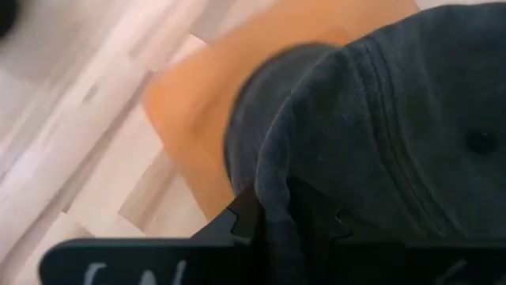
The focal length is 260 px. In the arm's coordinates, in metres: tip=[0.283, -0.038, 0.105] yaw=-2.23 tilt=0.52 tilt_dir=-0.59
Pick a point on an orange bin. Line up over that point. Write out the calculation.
Orange bin: at (198, 119)
Where the gripper would land: (271, 189)
Gap right in the image ≈ -0.069 m
Gap up in the image ≈ 0.066 m
Image right, in the arm's axes = (cos(yaw), sin(yaw)) = (cos(-2.23), sin(-2.23)) = (-0.612, -0.790)
Image up, in the arm's axes = (-sin(yaw), cos(yaw)) = (0.790, -0.612)
Move = gap right × image right + gap up × image up = -0.069 × (-0.612, -0.790) + 0.066 × (0.790, -0.612) = (0.094, 0.014) m
New position = tip + move = (0.283, -0.038) + (0.094, 0.014) = (0.377, -0.024) m
Length of the move = √(0.094² + 0.014²) = 0.095 m
Lined up already (within 0.02 m)? 0.095 ≥ 0.02, so no
